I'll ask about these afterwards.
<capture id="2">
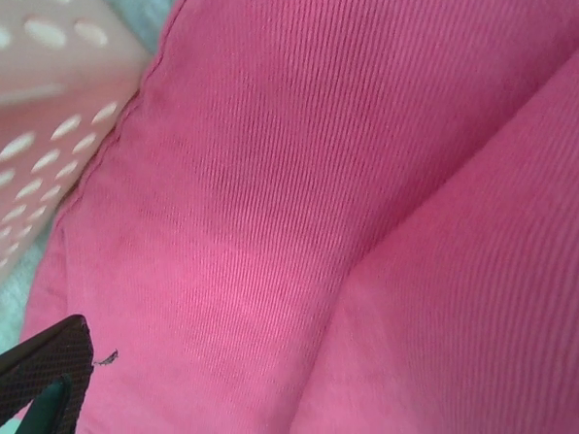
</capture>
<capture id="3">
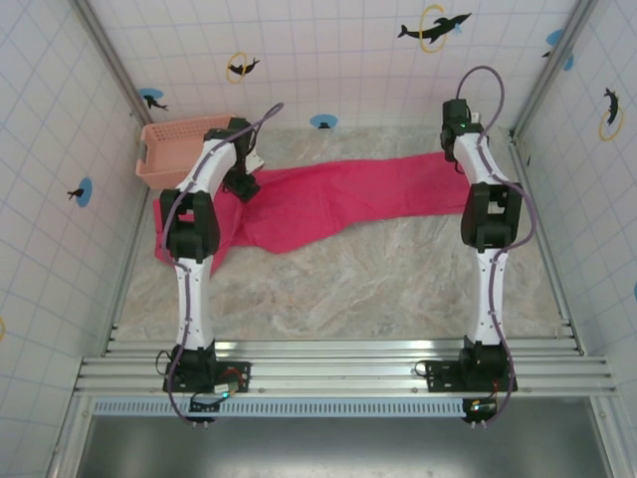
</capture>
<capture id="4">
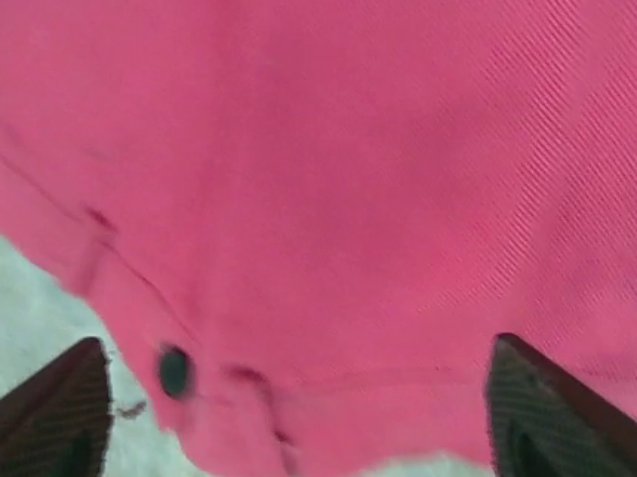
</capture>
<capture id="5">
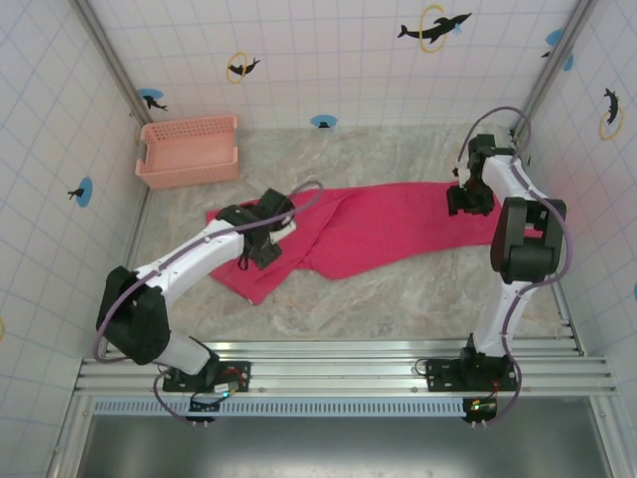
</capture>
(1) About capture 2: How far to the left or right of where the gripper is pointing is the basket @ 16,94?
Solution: 5.2 cm left
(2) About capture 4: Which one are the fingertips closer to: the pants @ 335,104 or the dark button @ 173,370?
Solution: the pants
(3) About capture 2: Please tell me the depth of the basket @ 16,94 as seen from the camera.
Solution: 7.5 cm
